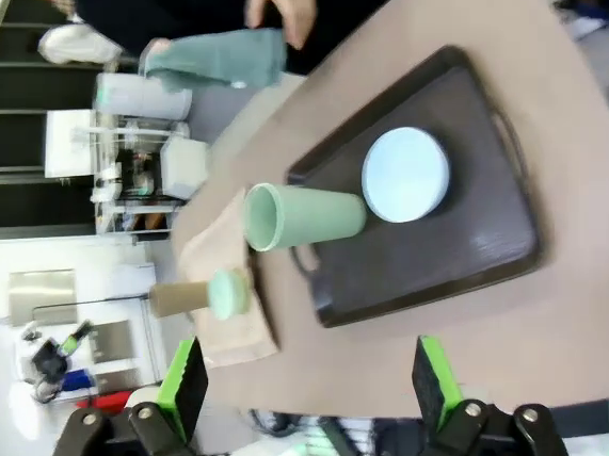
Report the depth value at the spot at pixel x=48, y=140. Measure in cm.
~269.0cm.
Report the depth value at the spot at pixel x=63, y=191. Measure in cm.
~385.2cm.
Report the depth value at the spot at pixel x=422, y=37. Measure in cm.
~47.3cm.
